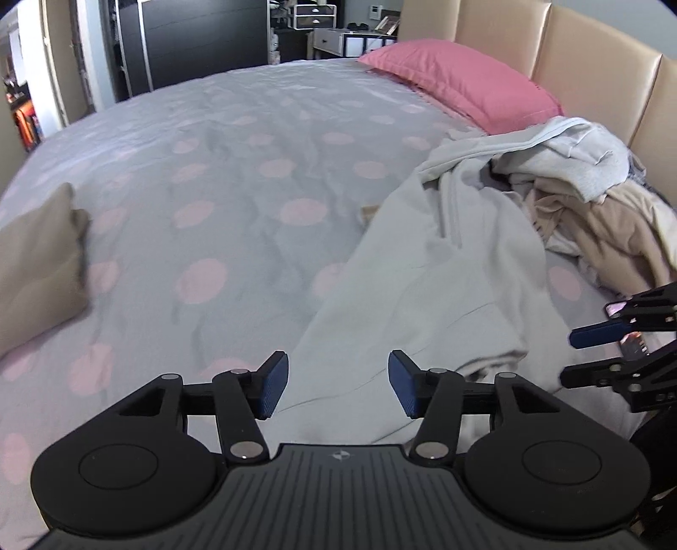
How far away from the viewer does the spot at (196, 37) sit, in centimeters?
The spot at (196, 37) appears at a camera distance of 151.9 centimeters.
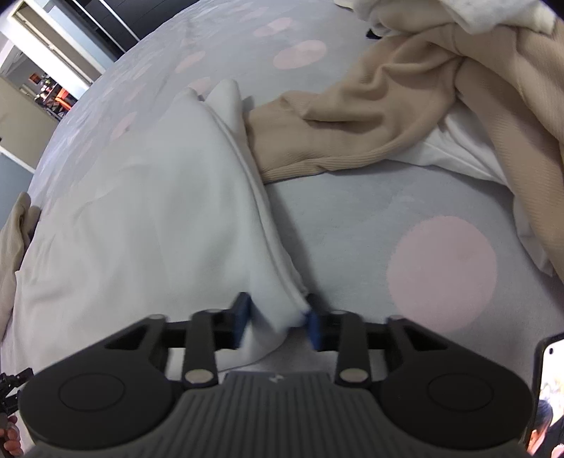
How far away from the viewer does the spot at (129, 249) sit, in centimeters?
The spot at (129, 249) appears at a camera distance of 21.0 centimeters.
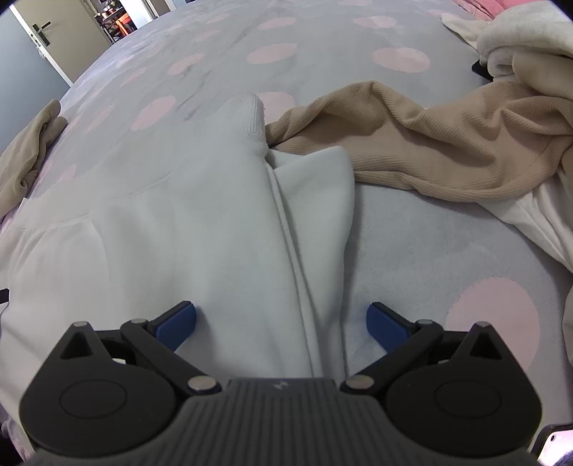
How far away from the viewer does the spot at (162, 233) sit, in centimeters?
The spot at (162, 233) appears at a camera distance of 17.7 centimeters.
